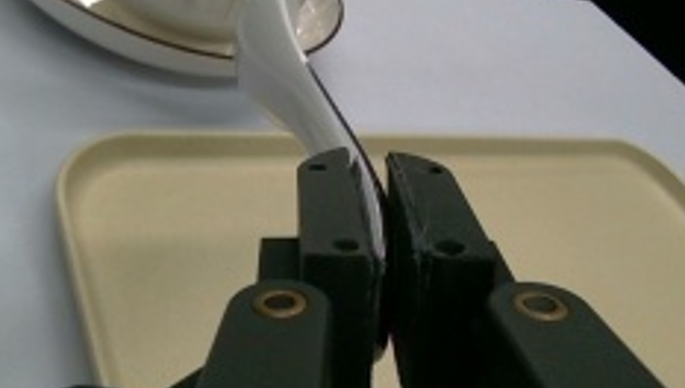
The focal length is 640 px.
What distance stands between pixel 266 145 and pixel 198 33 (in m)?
0.053

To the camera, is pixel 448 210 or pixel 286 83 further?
pixel 286 83

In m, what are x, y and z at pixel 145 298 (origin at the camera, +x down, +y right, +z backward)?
(0.033, -0.062, -0.198)

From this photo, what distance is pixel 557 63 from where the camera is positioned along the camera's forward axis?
50.7 cm

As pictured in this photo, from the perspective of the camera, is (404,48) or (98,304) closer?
(98,304)

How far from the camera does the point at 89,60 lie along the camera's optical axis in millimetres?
269

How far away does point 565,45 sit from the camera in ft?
1.783

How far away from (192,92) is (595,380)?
248 mm

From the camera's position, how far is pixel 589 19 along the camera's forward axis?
621mm

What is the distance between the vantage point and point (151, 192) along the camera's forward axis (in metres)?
0.227

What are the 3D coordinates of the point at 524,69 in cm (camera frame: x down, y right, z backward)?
(-9.1, 13.1, -47.0)

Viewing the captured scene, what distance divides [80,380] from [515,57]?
0.395 meters

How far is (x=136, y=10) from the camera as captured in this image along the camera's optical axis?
9.69 inches

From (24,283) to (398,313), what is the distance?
14.1 centimetres

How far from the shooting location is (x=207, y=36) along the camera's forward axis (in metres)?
0.260

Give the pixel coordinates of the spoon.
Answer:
(292, 66)

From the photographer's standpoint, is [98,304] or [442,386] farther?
[98,304]

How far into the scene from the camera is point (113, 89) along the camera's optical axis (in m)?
0.263
